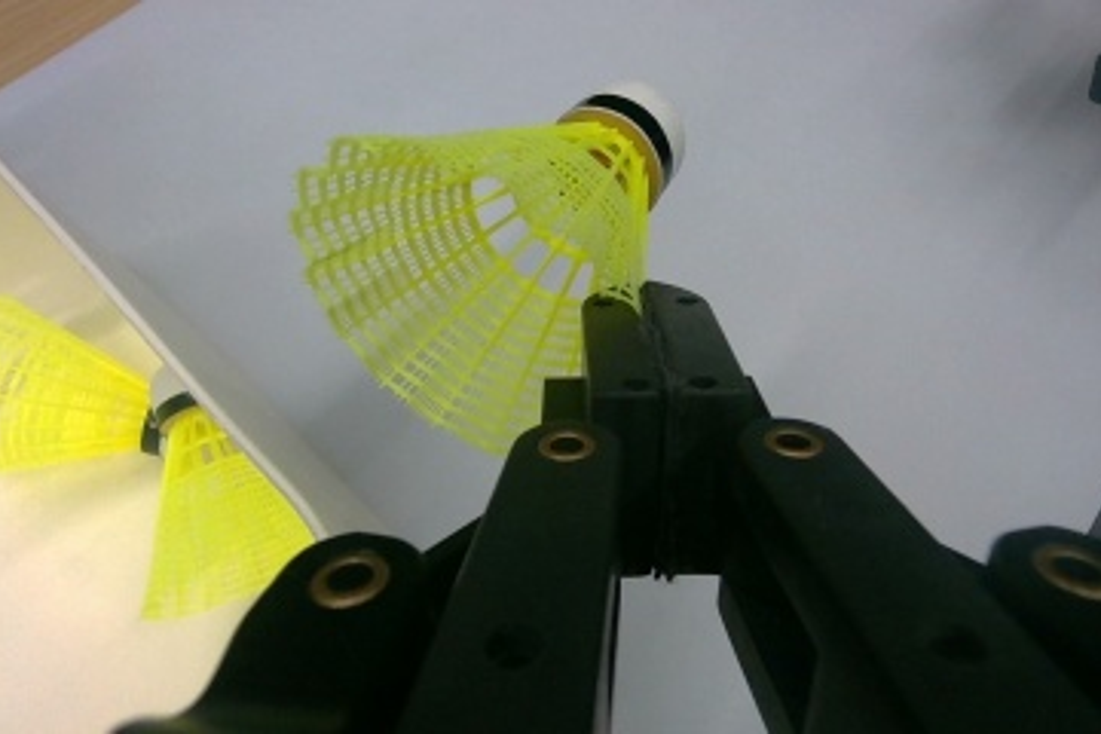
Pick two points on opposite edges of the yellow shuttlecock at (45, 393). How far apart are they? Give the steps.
Real span ≈ 4.9 cm
Opposite edges: (45, 319), (45, 463)
Apparent span = 463 - 319 = 144 px
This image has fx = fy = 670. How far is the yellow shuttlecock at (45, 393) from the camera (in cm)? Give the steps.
Distance from the camera = focal length * real span / apparent span = 670 * 4.9 / 144 = 22.8 cm
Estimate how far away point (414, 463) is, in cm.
26.1
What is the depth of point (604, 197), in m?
0.118
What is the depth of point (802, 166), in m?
0.326
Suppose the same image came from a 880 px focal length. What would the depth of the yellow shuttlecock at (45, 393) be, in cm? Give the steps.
Distance from the camera = focal length * real span / apparent span = 880 * 4.9 / 144 = 29.9 cm
